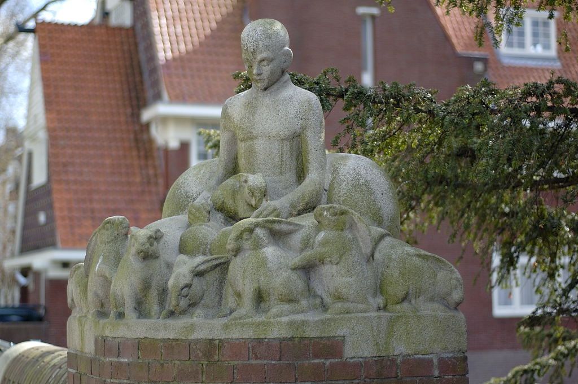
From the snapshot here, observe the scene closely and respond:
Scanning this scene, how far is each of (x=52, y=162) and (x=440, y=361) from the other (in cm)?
2975

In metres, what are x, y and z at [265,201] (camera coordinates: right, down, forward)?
(-0.14, 0.06, 11.28)

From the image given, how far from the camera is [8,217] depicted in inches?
3034

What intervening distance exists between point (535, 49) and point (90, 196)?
1153 cm

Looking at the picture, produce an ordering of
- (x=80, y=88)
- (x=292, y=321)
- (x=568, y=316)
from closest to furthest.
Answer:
(x=292, y=321) < (x=568, y=316) < (x=80, y=88)

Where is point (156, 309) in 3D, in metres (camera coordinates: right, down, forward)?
(-0.73, 0.64, 10.68)

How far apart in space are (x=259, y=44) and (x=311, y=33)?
3041 cm

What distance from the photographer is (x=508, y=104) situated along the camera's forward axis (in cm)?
1430

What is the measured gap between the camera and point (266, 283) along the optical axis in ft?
33.3

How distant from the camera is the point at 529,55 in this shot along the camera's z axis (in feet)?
147

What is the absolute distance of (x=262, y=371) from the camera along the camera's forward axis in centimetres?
987

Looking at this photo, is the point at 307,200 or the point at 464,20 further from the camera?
the point at 464,20

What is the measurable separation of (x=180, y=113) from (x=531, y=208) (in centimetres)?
2230

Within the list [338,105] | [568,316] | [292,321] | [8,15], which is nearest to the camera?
[292,321]

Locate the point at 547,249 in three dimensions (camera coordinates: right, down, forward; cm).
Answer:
(242, 54, 1820)

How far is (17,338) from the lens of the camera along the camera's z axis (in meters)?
39.3

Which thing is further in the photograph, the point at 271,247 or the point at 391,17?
the point at 391,17

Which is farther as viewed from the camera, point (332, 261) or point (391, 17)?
point (391, 17)

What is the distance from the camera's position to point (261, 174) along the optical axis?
11500mm

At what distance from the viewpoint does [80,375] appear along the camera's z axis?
11656 mm

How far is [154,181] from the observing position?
41062 mm

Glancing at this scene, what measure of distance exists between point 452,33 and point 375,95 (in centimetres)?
2933

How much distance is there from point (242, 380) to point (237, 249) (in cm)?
85
